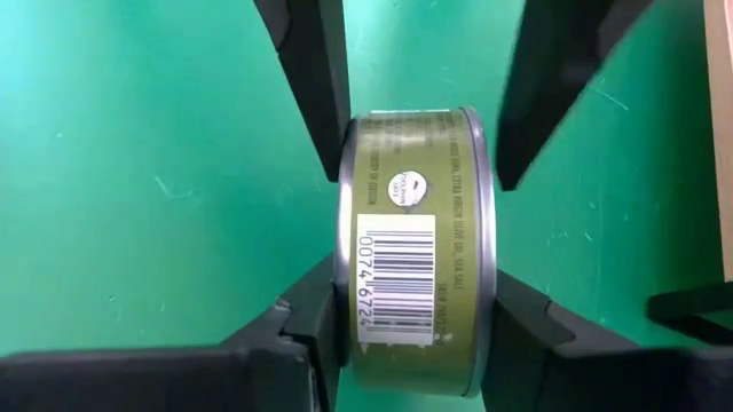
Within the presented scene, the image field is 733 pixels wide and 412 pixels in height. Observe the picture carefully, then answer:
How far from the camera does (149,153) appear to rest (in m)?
0.164

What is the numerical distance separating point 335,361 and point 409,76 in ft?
0.544

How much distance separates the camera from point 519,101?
8.4 centimetres

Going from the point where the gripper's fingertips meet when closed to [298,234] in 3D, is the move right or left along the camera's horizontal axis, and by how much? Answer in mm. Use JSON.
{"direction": "left", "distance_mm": 39}

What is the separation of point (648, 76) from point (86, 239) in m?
0.311

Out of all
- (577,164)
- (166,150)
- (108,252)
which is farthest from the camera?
(577,164)

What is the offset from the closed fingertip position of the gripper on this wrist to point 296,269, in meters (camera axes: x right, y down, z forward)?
(-0.039, 0.007, 0.042)

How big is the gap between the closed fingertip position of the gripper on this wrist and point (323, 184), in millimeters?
73

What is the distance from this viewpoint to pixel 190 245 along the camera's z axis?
0.150 m

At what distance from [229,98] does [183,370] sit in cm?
16.9

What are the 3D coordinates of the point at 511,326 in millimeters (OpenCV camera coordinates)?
(28, 23, 72)

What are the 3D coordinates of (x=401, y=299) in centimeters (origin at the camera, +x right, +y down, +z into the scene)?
(0.7, 1.9, 7.6)

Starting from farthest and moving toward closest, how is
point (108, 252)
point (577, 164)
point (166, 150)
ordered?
point (577, 164) → point (166, 150) → point (108, 252)

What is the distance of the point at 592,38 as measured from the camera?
69 millimetres

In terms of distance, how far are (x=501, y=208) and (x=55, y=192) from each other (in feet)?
0.633

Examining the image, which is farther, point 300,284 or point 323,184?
point 323,184

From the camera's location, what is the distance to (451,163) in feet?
0.263

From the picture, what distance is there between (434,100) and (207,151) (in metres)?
0.117

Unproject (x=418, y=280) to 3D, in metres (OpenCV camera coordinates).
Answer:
(0.010, 0.015, 0.075)

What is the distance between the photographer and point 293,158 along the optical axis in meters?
0.173

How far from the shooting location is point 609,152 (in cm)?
19.9

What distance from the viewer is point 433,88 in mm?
201

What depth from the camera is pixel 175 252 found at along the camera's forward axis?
0.484ft

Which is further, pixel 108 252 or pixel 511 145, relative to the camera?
pixel 108 252

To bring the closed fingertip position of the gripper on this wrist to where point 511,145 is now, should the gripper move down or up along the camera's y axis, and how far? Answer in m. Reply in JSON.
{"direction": "up", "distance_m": 0.033}

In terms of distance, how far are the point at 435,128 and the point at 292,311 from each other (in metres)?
0.052
